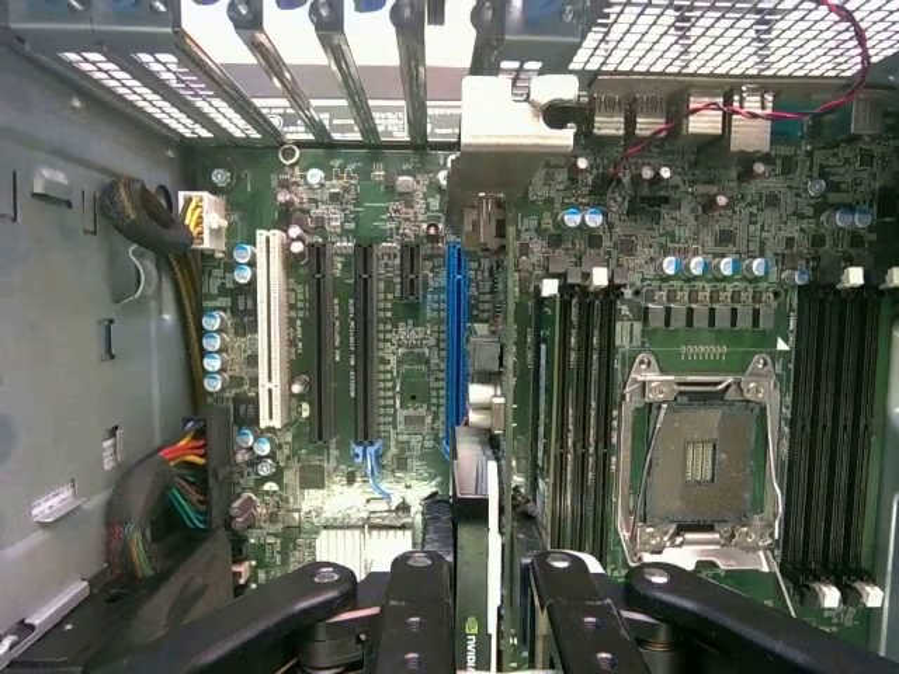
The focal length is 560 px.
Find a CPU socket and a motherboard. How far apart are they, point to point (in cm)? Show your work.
CPU socket: pixel (700, 497), depth ~ 26.0 cm
Motherboard: pixel (676, 315), depth ~ 24.8 cm
Gap in the image plane ~ 8.8 cm
Depth gap = 26.0 - 24.8 = 1.2 cm
Total distance = sqrt(gap in the image plane**2 + depth gap**2) = sqrt(8.8**2 + 1.2**2) = 8.9 cm
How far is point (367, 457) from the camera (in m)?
0.243
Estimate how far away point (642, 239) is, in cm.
25.2
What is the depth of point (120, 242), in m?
0.198
